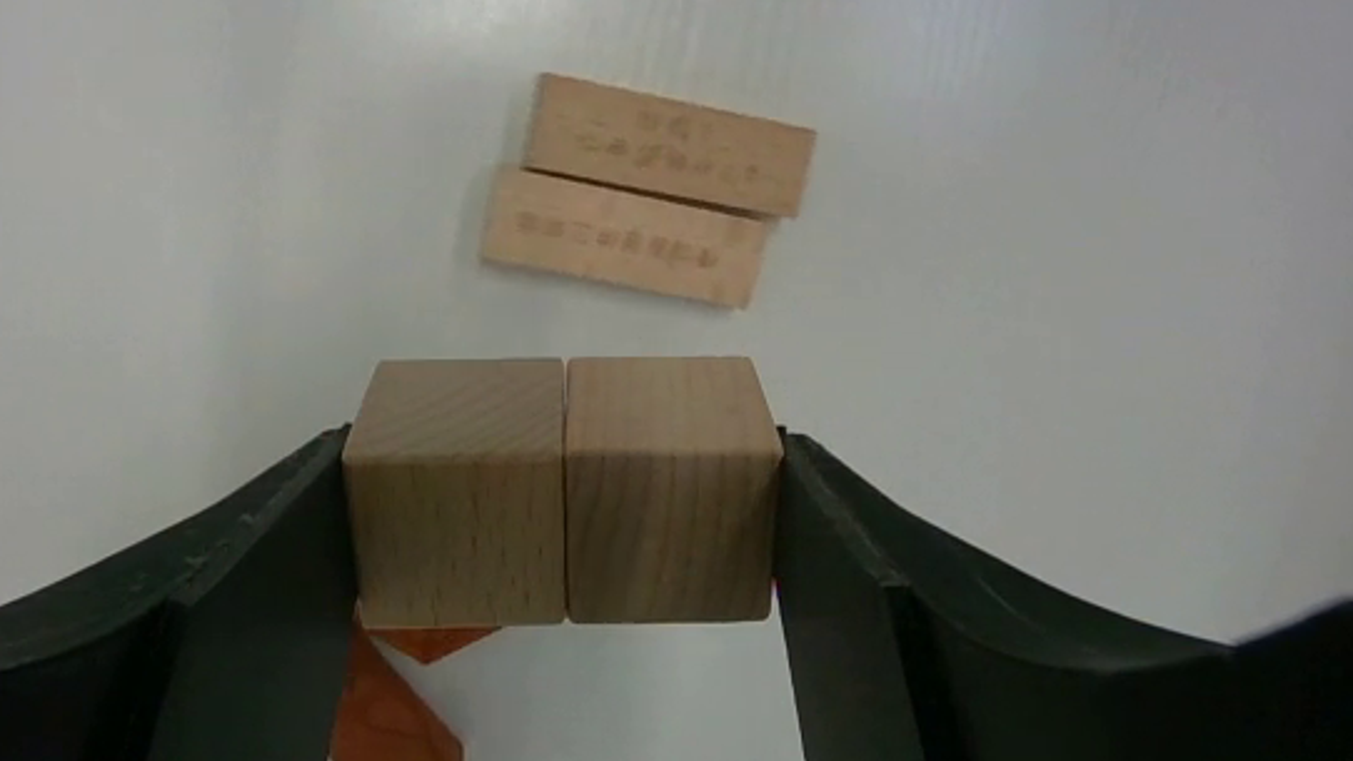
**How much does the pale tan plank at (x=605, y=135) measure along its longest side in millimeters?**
74 mm

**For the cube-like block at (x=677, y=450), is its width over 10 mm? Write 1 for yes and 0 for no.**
1

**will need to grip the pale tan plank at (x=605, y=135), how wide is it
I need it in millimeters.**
25 mm

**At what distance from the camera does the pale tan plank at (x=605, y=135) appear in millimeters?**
255 mm

